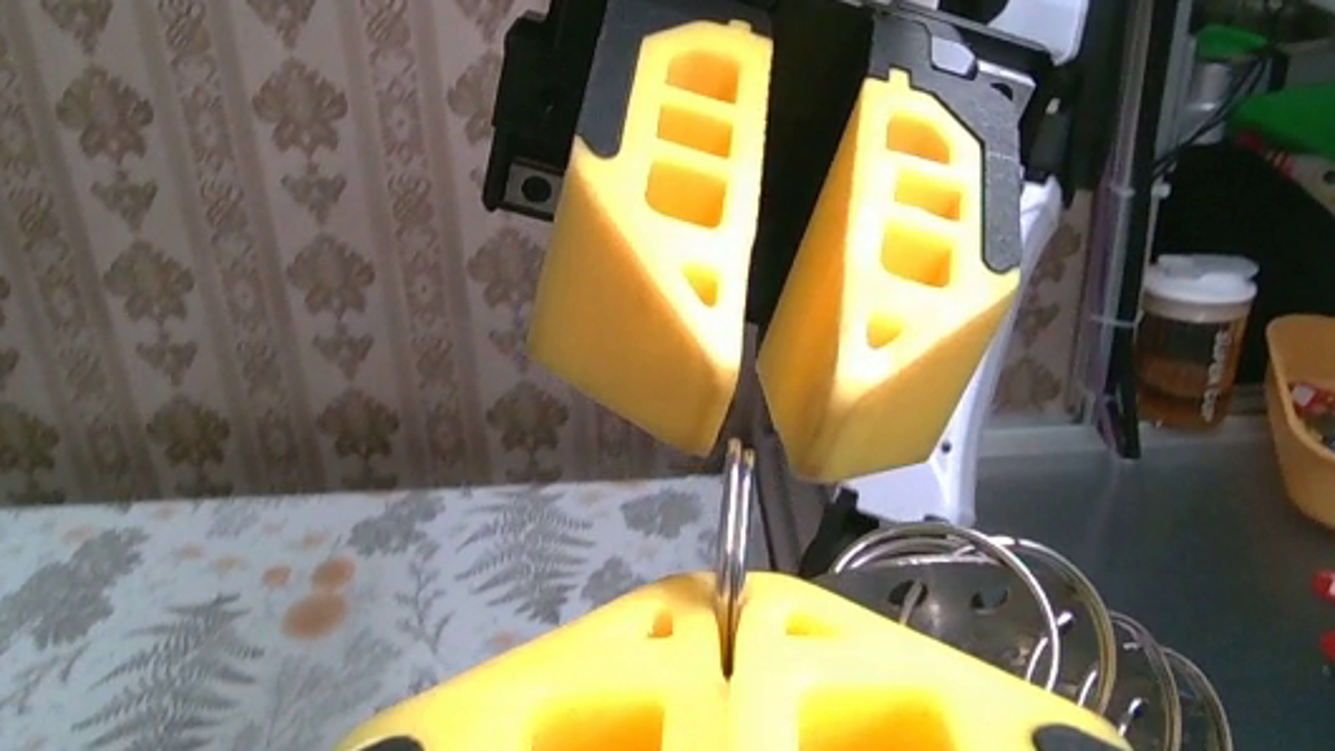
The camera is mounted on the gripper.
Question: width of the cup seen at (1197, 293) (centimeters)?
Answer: 8.0 cm.

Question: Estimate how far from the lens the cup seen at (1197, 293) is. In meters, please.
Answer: 0.779 m.

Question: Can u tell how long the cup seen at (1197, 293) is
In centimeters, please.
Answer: 14.6 cm.

